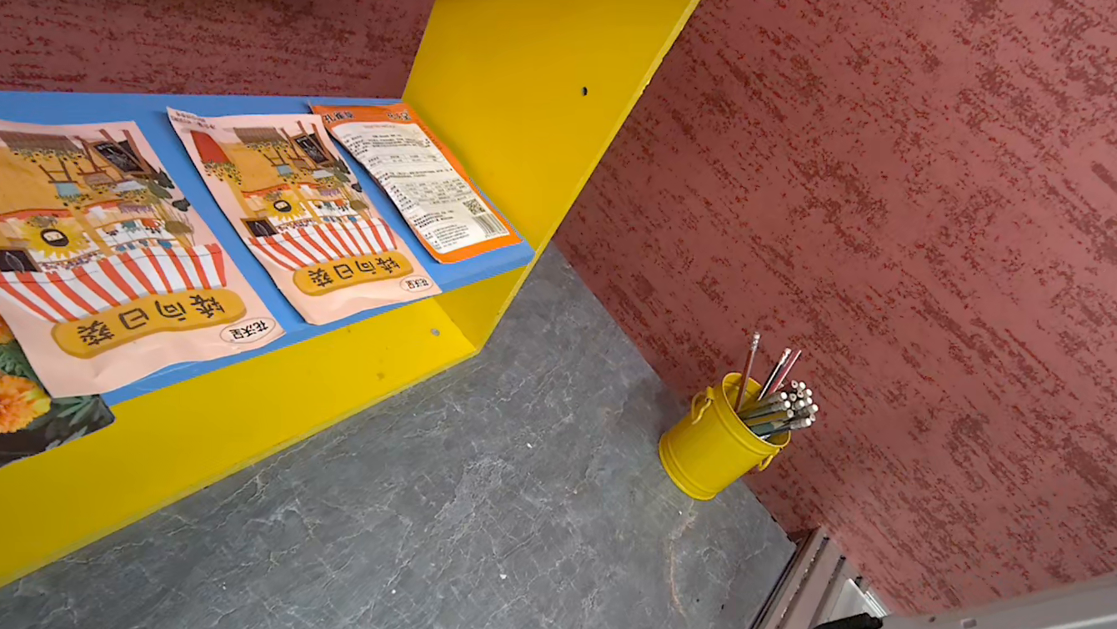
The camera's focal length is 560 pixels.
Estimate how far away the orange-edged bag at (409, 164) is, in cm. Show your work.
Real size: about 17.0 cm
Edge pixels: (360, 105), (481, 252)
Apparent size = sqrt((481 - 360)^2 + (252 - 105)^2) = 190 px
Distance = focal length * real size / apparent size = 560 * 17.0 / 190 = 50.1 cm
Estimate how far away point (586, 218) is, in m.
0.856
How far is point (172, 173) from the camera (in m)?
0.349
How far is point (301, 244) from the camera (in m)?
0.367
